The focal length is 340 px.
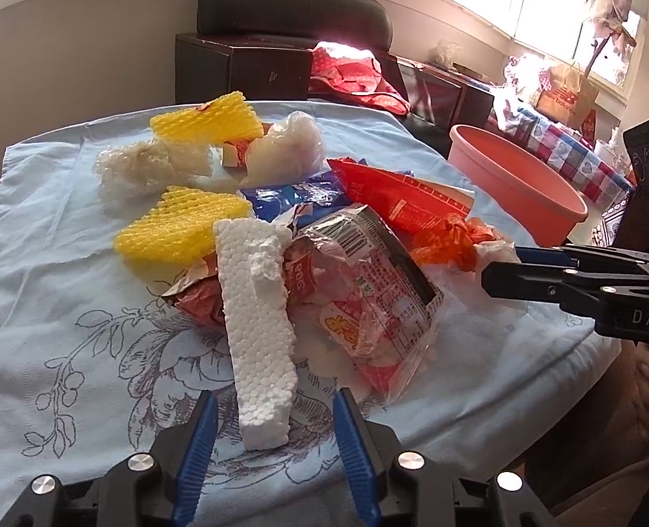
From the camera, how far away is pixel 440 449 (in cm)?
11.9

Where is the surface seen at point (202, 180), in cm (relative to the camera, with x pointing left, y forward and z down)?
(10.0, 26.8, -7.3)

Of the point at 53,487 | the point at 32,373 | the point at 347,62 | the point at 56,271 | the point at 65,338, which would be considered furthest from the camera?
the point at 347,62

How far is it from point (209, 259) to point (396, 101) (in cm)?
106.5

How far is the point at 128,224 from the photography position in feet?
0.693

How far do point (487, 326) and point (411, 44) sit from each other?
1.948 meters

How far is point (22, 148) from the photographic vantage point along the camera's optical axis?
256mm

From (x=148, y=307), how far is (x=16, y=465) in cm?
10.9

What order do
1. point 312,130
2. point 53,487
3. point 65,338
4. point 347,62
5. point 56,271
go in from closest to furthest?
point 53,487 < point 65,338 < point 56,271 < point 312,130 < point 347,62

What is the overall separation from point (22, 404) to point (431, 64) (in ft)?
7.263

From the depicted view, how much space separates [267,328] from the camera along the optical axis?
13.2 centimetres

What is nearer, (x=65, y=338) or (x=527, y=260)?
(x=65, y=338)

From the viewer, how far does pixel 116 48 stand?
0.873 meters

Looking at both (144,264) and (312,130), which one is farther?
(312,130)

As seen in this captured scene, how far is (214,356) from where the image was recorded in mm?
146

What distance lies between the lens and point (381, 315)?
0.144 m

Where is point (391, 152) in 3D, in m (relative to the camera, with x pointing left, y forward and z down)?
(-0.085, 0.398, -0.138)

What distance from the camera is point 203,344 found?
0.150 meters

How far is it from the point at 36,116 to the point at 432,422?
1.446 metres

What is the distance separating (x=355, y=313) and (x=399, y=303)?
0.83 inches

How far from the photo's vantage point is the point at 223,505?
0.086m

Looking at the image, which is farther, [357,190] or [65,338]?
[357,190]

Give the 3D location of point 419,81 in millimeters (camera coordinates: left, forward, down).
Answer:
(-354, 1058, -658)
